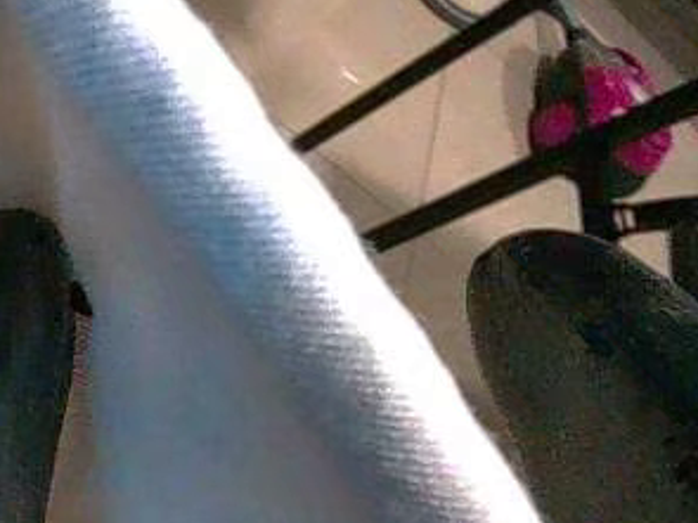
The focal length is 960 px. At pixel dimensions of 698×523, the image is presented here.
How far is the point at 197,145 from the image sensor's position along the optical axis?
0.213 ft

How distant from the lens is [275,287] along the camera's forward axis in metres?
0.065

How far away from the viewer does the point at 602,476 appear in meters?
0.081

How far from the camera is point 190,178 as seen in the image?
0.214ft

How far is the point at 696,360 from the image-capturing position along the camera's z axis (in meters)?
0.076

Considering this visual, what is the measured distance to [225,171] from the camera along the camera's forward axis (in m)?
0.065

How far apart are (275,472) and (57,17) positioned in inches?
1.51

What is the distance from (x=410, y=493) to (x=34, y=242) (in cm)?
4.2

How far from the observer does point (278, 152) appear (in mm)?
67

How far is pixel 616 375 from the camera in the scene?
0.260 ft

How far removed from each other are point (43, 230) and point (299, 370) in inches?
1.35

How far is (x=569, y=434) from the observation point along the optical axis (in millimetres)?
87

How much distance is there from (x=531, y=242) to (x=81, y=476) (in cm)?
5.3

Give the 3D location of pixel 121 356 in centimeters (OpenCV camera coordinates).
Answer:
(-2.1, 0.9, 8.9)

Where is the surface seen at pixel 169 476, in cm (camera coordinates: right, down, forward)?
(-1.7, 2.1, 9.3)

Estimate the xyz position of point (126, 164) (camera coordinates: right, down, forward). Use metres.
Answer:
(-0.016, -0.007, 0.067)

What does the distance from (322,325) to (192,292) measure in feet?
0.038
